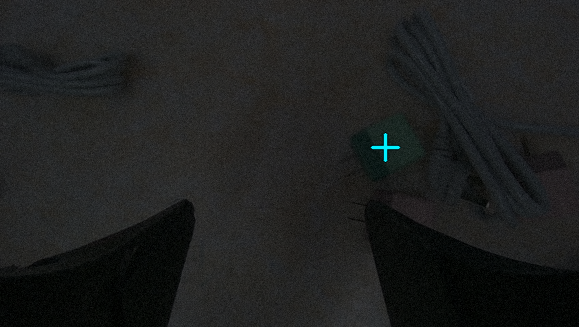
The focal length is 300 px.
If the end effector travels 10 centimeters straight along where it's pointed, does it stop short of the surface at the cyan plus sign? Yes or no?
No
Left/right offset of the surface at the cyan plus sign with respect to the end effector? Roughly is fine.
Right 8 centimeters
